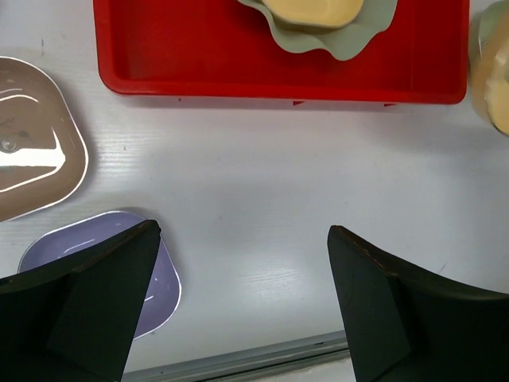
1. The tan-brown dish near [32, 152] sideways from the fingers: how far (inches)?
Left 8.9 inches.
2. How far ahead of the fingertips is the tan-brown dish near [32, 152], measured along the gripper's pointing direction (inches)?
6.0 inches.
